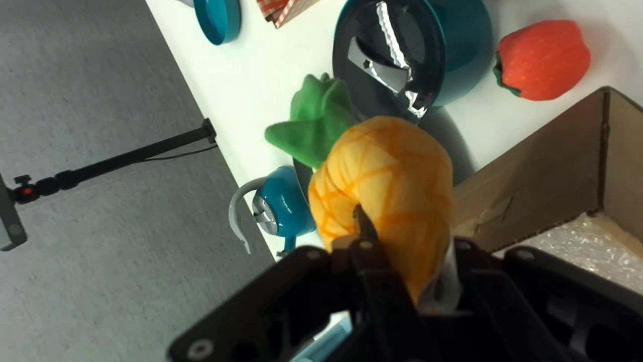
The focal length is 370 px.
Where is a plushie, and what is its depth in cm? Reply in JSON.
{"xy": [386, 176], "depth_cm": 14.4}
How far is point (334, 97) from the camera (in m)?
0.227
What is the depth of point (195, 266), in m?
1.172
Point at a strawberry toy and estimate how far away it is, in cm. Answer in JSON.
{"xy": [545, 61], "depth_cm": 24.2}
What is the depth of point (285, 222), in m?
0.593
